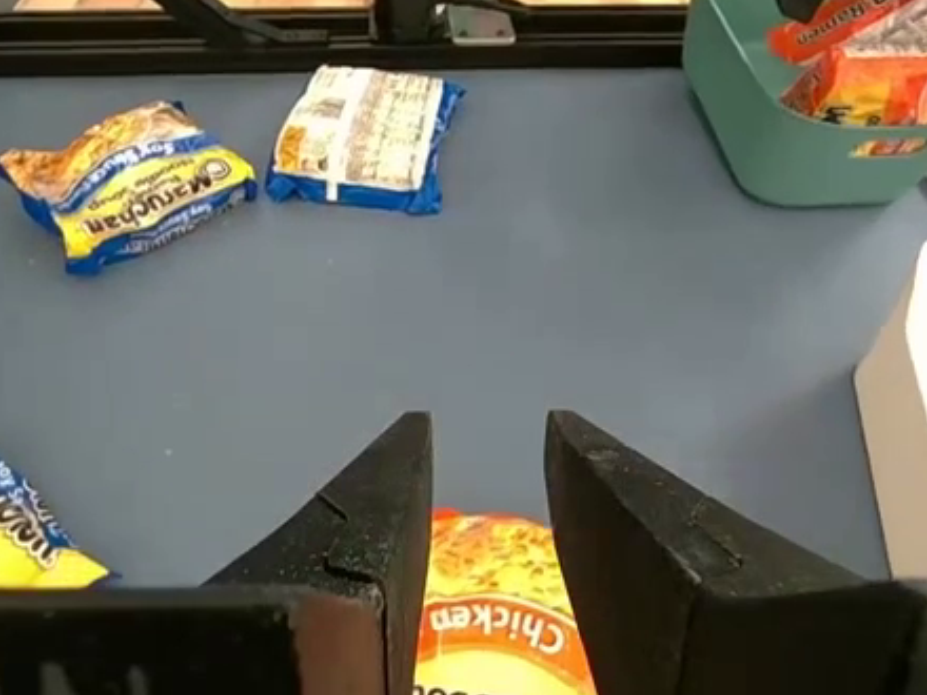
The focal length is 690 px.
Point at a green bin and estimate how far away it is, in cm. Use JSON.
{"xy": [795, 169], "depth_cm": 42.1}
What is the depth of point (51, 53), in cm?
53.0
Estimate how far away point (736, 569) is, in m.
0.061
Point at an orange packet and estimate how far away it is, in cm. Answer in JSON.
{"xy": [500, 662], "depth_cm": 22.6}
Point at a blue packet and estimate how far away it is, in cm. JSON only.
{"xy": [369, 121], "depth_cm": 45.5}
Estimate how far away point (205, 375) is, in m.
0.350
